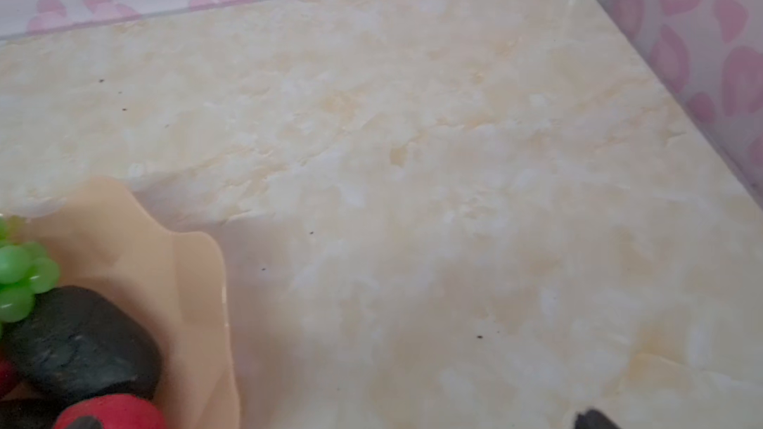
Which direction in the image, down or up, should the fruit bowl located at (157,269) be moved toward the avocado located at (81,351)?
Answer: down
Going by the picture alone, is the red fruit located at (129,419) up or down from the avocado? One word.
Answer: down
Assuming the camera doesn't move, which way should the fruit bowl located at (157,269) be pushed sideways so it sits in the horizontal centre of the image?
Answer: right
